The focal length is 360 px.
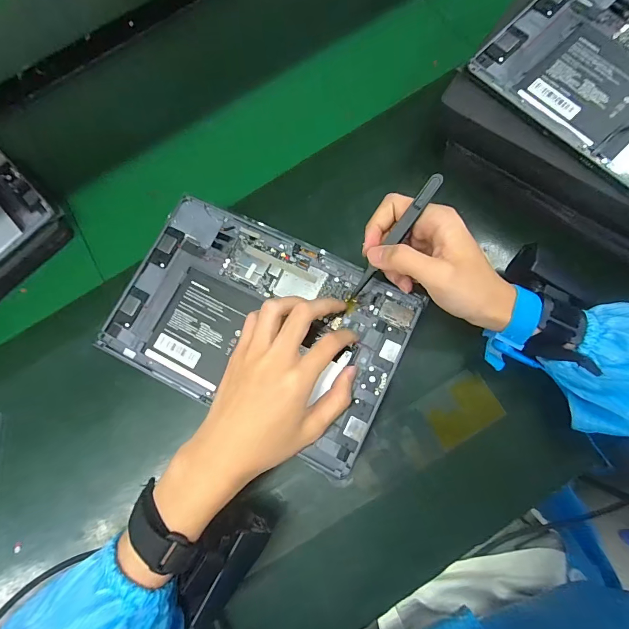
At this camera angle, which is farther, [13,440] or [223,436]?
[13,440]

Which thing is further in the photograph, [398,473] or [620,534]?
[620,534]

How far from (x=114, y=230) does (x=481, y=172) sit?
15.70 inches

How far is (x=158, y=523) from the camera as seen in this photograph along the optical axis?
0.253 meters

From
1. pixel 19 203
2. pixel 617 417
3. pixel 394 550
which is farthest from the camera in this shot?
pixel 19 203

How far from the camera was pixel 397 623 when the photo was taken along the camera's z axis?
0.362 metres

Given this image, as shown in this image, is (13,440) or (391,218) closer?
(391,218)

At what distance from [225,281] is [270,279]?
0.043 meters

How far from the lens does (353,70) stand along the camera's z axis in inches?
16.96

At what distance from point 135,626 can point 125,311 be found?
0.236 meters

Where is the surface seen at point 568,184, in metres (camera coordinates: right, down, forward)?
(0.214, -0.110, 0.293)

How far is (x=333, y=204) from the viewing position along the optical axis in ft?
1.229

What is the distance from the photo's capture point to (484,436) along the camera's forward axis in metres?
0.321

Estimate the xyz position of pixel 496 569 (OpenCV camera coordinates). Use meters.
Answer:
(0.180, 0.252, 0.361)

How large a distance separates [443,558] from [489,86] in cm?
40.2

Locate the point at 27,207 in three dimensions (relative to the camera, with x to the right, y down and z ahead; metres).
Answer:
(-0.314, -0.118, 0.392)

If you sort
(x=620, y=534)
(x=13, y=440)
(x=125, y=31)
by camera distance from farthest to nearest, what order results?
(x=620, y=534), (x=125, y=31), (x=13, y=440)

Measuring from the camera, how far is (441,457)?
32.0 cm

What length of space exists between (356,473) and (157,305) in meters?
0.236

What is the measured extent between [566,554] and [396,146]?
47.0cm

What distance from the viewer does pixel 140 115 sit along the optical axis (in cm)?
49.8

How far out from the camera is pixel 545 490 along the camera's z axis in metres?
0.302

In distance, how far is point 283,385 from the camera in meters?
0.251
